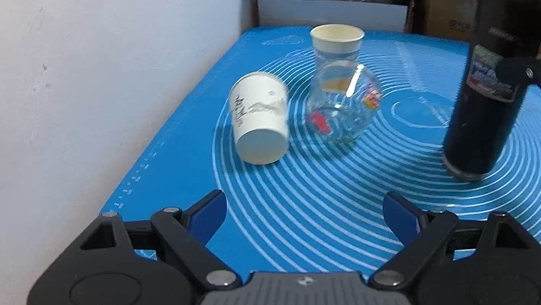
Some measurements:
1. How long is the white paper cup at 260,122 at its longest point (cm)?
10.2
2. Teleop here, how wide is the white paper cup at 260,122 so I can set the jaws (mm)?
56
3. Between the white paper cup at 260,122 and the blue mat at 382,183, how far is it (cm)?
13.1
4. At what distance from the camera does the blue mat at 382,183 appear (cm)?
26.7
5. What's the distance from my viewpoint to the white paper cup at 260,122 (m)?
0.263
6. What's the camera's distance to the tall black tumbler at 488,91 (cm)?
20.3
